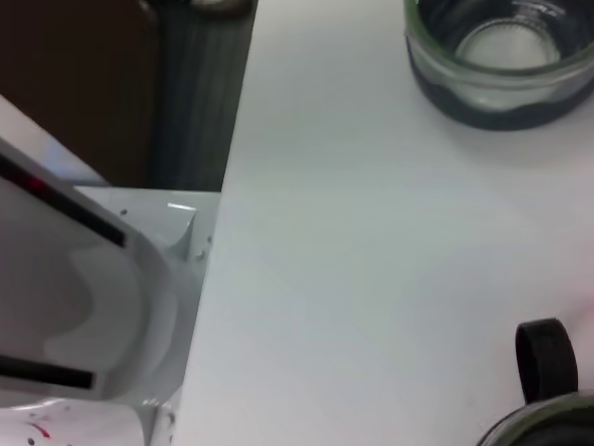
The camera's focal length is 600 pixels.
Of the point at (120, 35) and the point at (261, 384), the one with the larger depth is the point at (120, 35).
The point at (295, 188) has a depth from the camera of 0.255 m.
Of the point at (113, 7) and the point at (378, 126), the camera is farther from the point at (113, 7).
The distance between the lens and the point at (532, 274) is 0.219 m.
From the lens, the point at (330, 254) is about 0.242 m away.
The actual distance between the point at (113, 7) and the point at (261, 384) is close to 1.065 m.
